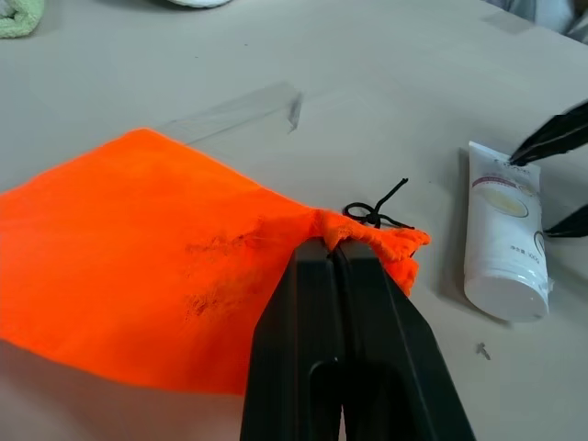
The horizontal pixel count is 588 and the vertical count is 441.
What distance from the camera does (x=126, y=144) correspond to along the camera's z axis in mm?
210

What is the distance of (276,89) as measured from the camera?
0.296 meters

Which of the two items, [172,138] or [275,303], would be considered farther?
[172,138]

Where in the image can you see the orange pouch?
[156,248]

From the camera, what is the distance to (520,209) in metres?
0.206

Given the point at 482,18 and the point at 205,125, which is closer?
the point at 205,125

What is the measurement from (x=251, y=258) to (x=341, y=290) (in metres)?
0.066

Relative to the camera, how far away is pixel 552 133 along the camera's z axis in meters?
0.214

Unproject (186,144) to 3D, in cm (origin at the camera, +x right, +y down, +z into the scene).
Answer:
(-6.9, -5.1, 23.3)

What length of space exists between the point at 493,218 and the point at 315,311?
6.88 inches

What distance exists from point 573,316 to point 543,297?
0.145 ft

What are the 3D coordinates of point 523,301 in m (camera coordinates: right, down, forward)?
(0.111, 0.037, 0.174)

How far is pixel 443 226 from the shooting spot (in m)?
0.222

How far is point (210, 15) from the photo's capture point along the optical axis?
14.87 inches

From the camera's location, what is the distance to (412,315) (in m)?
0.066

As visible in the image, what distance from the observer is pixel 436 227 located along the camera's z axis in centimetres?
22.0

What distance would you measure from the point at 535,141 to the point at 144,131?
0.788ft

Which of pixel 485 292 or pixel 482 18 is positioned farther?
pixel 482 18

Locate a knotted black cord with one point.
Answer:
(372, 212)
